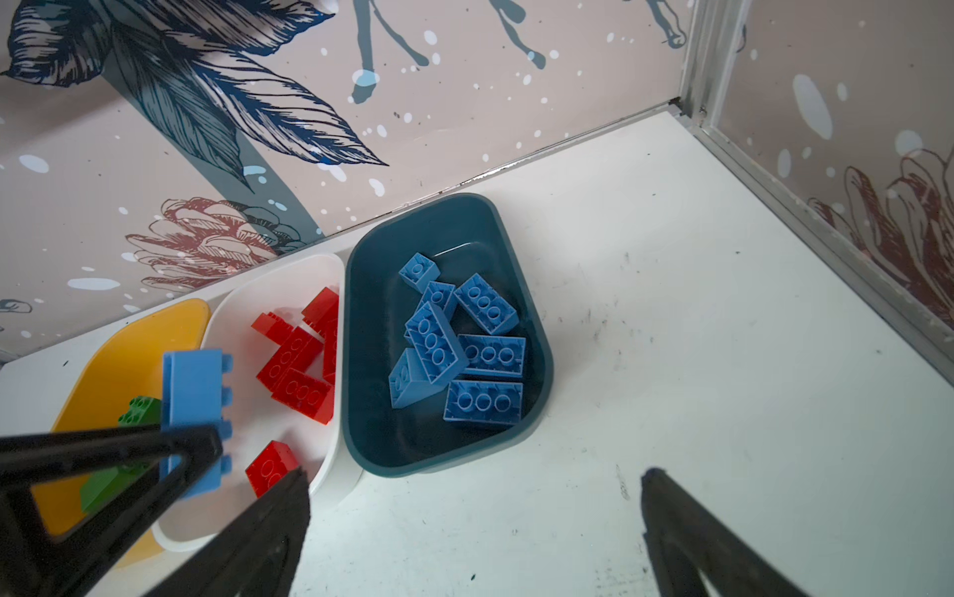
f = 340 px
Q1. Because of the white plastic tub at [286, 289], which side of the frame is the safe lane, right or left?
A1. right

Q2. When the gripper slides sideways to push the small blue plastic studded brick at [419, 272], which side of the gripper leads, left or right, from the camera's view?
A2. left

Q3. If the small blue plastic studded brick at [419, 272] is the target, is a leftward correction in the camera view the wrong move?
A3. no

